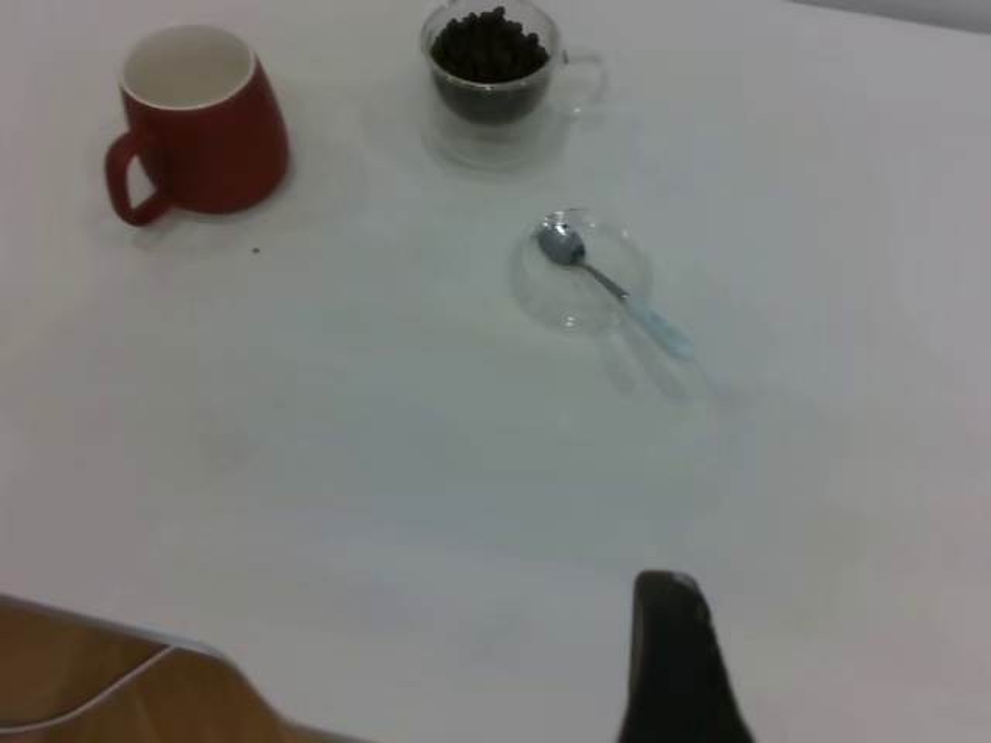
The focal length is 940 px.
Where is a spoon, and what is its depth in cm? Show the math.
Pixel: (559, 240)
Edges: (542, 227), (683, 360)
Apparent size = sqrt((683 - 542)**2 + (360 - 227)**2) = 194 px
True size ~ 12.5 cm
Depth = focal length * true size / apparent size = 940 * 12.5 / 194 = 60.6 cm
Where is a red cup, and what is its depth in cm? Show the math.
Pixel: (208, 140)
Edges: (128, 130), (277, 108)
Apparent size = sqrt((277 - 128)**2 + (130 - 108)**2) = 151 px
True size ~ 8.7 cm
Depth = focal length * true size / apparent size = 940 * 8.7 / 151 = 54.2 cm
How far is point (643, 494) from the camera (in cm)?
50.4
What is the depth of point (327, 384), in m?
0.539
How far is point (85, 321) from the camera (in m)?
0.561
